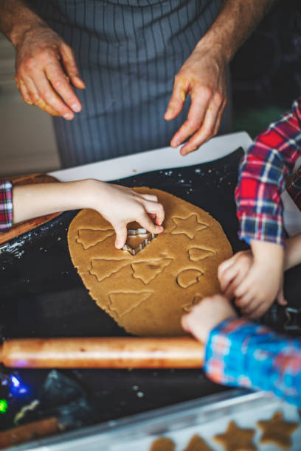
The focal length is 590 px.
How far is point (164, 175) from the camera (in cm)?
117.0
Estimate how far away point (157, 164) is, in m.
1.22
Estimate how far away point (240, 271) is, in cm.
89.1
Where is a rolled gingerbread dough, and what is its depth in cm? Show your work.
Location: (152, 268)
Endpoints: (80, 274), (230, 255)
Size in pixels = √((230 − 80)² + (274 − 255)²) = 151 px
Physical size ≈ 25.3 cm
Depth = focal length × physical size / size in pixels = 590 × 25.3 / 151 = 98.9 cm
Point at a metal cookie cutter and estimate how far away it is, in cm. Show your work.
Location: (142, 244)
Endpoints: (122, 250), (149, 232)
Size in pixels = √((149 − 122)² + (250 − 232)²) = 32 px
Physical size ≈ 5.6 cm
Depth = focal length × physical size / size in pixels = 590 × 5.6 / 32 = 103.2 cm
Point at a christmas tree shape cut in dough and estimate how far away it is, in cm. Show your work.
Location: (127, 301)
Endpoints: (108, 306), (152, 293)
Size in pixels = √((152 − 108)² + (306 − 293)²) = 46 px
Physical size ≈ 7.2 cm
Depth = focal length × physical size / size in pixels = 590 × 7.2 / 46 = 92.3 cm
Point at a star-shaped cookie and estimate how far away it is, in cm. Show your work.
Location: (277, 430)
Endpoints: (257, 421), (291, 438)
Size in pixels = √((291 − 257)² + (438 − 421)²) = 38 px
Physical size ≈ 5.1 cm
Depth = focal length × physical size / size in pixels = 590 × 5.1 / 38 = 79.2 cm
